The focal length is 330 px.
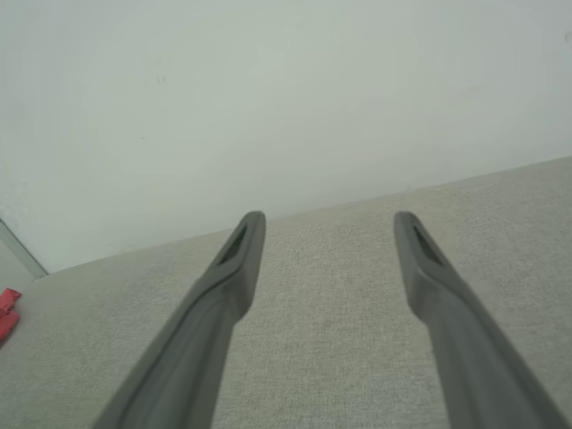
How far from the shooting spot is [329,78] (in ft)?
1.88

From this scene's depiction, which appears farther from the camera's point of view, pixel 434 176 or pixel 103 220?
pixel 103 220

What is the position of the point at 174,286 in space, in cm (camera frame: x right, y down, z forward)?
(-14.0, 9.1, 43.6)

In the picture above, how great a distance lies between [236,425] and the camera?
0.786 ft

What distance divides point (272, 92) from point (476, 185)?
1.299 ft

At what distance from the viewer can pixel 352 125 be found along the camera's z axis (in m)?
0.60

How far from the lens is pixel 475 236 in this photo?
30.8 cm

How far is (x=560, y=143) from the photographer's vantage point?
528 millimetres

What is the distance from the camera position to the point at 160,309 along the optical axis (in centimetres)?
40.0

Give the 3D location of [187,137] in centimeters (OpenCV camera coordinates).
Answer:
(-20.3, -16.1, 69.6)

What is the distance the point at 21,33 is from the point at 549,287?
0.95m

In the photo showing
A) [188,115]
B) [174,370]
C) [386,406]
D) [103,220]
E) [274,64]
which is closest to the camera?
[174,370]

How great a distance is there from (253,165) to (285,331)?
454mm

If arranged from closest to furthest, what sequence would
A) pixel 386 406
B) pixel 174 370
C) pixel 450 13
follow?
1. pixel 174 370
2. pixel 386 406
3. pixel 450 13

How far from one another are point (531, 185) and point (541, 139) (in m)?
0.28

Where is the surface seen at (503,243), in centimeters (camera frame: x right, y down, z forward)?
(20.5, 2.8, 28.5)

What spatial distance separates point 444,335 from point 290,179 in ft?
2.07

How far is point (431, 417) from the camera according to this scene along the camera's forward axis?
193 mm

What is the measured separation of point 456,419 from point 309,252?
1.080 feet

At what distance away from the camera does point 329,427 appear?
213mm

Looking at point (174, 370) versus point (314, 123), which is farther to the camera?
point (314, 123)

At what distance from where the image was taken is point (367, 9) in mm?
506

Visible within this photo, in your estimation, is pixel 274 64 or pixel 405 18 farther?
pixel 274 64
